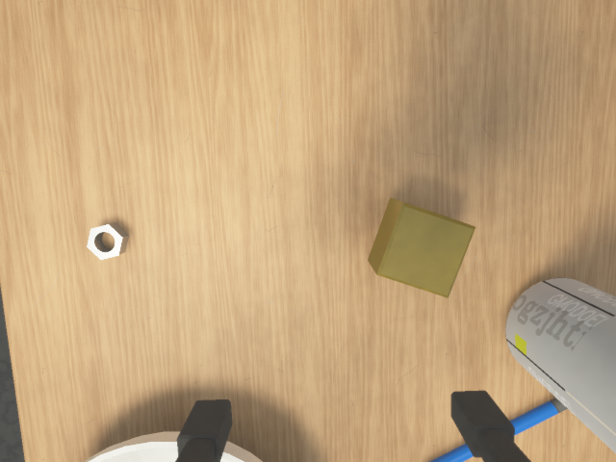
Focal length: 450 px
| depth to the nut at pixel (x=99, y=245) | 23 centimetres. |
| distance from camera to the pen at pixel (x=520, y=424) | 24 centimetres. |
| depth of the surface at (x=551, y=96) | 22 centimetres. |
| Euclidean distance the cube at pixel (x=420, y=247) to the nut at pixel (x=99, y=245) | 16 centimetres. |
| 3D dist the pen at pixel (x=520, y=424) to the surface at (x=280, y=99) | 21 centimetres. |
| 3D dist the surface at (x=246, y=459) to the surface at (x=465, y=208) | 16 centimetres. |
